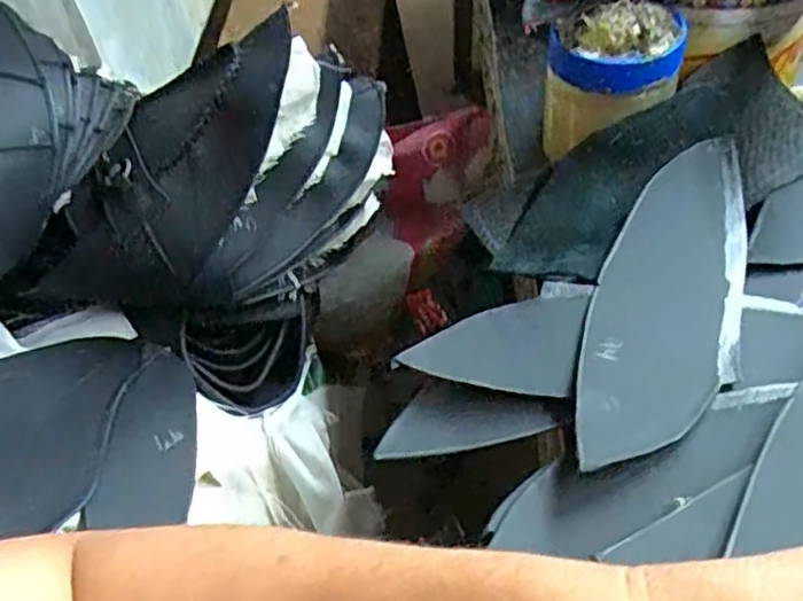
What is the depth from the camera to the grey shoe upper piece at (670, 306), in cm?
36.9
